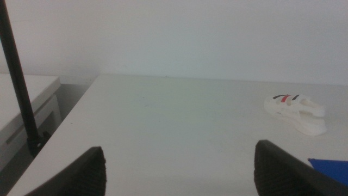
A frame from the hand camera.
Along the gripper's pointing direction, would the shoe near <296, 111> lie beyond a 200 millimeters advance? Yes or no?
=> Yes
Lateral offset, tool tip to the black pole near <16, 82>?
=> It comes to 27.5 centimeters left.
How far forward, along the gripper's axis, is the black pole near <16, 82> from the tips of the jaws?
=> 30.9 centimeters forward.
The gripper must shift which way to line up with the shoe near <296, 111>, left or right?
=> Right, judging by the image.
